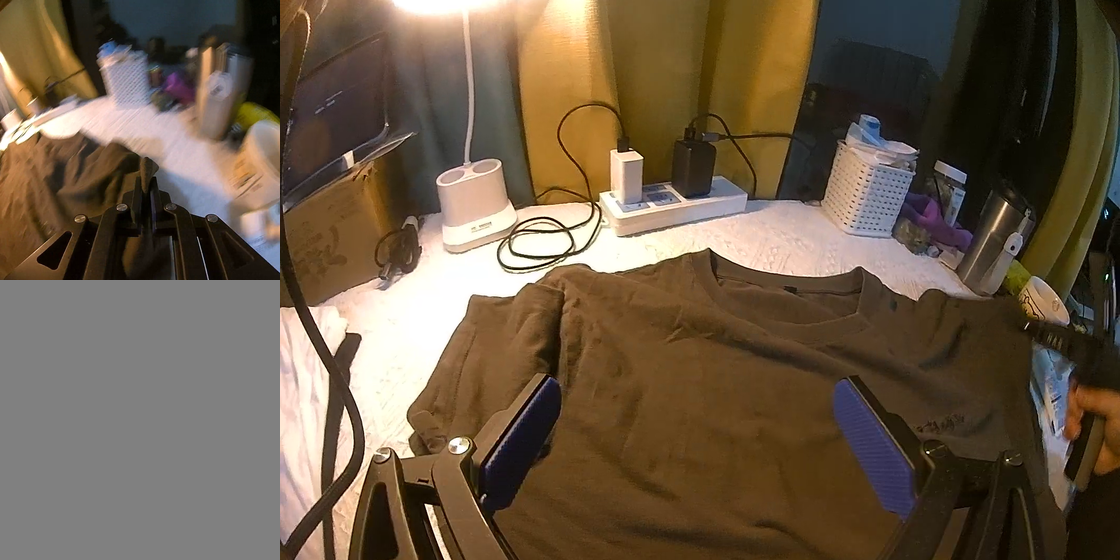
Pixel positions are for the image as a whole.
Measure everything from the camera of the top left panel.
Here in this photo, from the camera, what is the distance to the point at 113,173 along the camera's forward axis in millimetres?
160

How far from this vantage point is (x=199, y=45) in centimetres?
13.3

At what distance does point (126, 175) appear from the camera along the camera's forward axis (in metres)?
0.162

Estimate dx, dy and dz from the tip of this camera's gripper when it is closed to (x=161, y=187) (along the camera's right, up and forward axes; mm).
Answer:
(22, -19, 40)

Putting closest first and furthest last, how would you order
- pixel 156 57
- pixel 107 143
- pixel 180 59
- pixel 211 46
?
pixel 211 46
pixel 107 143
pixel 180 59
pixel 156 57

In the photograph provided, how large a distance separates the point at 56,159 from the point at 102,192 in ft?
0.417

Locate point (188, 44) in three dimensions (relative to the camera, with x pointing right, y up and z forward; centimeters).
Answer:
(19.3, 39.9, 41.5)

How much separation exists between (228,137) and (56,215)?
0.304 metres

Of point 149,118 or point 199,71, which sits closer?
point 199,71

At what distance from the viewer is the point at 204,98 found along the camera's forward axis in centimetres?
15.8

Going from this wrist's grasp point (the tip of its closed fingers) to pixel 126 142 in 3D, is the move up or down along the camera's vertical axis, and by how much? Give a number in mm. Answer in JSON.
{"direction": "up", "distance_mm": 39}

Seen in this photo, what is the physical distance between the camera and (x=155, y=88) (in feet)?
1.269

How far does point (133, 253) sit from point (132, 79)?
311mm

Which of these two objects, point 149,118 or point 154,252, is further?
point 149,118

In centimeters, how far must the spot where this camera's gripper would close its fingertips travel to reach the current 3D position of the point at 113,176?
5.1

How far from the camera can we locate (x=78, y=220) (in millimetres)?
60

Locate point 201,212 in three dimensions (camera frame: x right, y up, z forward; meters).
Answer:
(0.075, -0.088, 0.131)

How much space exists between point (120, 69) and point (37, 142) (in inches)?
11.04

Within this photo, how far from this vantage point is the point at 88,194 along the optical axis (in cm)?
14.6

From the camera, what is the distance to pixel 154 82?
0.379 m

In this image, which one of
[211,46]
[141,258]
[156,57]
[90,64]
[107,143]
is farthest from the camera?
[156,57]

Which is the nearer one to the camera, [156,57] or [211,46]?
[211,46]

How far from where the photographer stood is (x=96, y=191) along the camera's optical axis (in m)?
0.147

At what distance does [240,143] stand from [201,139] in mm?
78

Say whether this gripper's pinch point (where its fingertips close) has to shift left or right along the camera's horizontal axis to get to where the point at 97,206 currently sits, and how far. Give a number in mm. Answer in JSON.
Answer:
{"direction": "left", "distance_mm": 57}

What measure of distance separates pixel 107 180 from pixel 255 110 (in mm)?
304

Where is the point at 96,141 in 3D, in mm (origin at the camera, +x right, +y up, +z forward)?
(-78, -3, 231)
